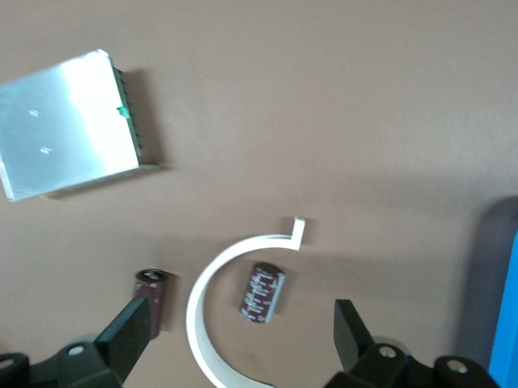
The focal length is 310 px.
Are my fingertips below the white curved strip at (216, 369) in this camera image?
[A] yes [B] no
B
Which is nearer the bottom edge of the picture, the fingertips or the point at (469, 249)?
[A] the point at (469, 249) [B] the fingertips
B
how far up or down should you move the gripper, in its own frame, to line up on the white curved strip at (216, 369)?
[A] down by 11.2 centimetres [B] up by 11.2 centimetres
A
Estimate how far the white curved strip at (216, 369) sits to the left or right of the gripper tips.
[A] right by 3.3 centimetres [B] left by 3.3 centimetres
B
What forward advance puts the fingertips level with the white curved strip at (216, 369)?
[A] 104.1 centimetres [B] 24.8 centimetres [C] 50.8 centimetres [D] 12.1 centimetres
D
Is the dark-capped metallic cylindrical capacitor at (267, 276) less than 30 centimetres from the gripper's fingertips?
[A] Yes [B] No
A
